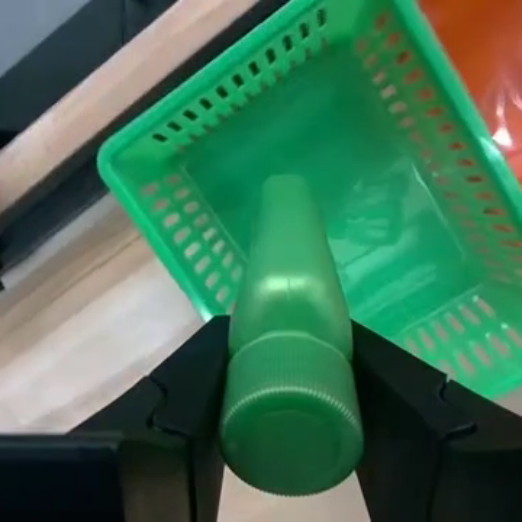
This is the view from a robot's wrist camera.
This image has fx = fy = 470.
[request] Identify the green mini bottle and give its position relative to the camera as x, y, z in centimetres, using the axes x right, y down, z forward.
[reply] (0.9, 0.5, 8.6)
